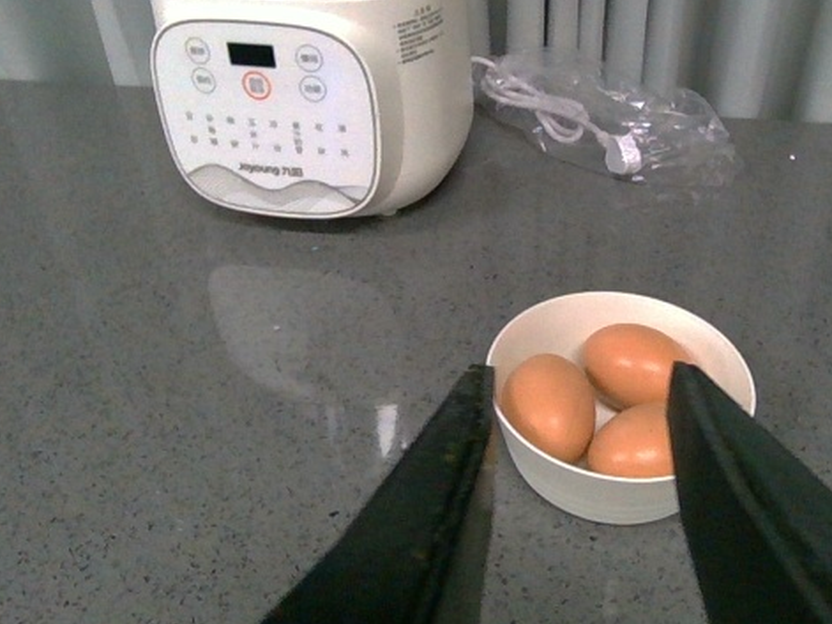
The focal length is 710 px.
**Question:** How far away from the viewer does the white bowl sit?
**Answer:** 354mm

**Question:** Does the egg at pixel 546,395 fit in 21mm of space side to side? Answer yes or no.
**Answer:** no

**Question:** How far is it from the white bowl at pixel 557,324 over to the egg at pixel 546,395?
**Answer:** 52mm

